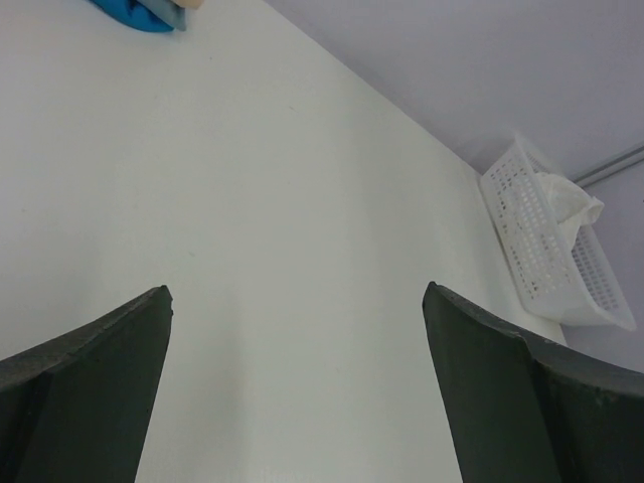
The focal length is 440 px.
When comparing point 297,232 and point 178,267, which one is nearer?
point 178,267

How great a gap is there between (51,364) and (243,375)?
0.753 feet

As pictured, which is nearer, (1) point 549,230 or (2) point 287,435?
(2) point 287,435

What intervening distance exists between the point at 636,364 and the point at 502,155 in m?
0.44

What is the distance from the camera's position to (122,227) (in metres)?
0.28

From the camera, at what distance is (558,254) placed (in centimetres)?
68.4

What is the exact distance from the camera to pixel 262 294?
0.34 m

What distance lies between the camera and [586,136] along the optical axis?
848 mm

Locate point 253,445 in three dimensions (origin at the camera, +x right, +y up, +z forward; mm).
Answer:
(-45, -133, 282)

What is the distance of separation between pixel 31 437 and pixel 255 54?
488 millimetres

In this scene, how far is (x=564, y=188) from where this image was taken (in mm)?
870

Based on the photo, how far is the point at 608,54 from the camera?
2.286 feet

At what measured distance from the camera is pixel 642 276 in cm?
82.5

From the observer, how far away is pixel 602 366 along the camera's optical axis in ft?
0.28

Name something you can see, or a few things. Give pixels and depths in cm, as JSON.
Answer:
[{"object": "basket", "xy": [539, 247], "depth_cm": 71.6}]

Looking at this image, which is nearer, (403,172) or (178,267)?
(178,267)

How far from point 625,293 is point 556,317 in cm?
18.9

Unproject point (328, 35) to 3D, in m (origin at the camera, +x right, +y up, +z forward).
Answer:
(0.009, 0.299, 0.633)
